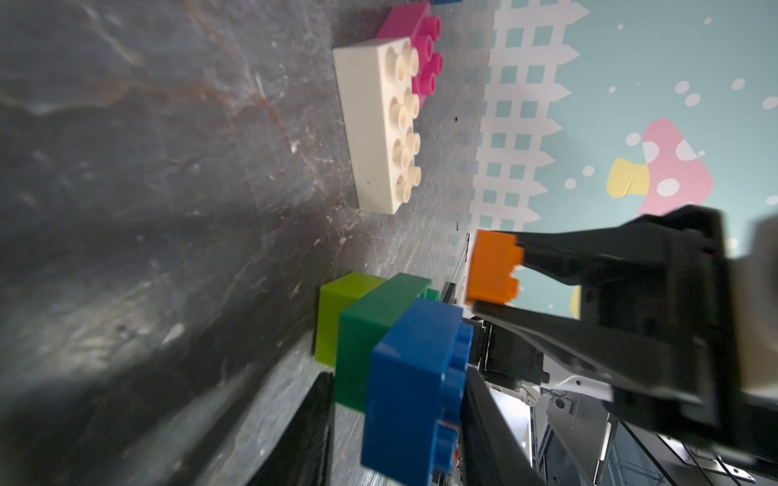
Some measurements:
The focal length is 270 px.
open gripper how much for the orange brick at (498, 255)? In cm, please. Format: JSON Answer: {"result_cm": 2}
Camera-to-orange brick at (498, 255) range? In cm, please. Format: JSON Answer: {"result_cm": 15}
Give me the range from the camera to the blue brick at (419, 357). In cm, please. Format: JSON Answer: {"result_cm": 8}
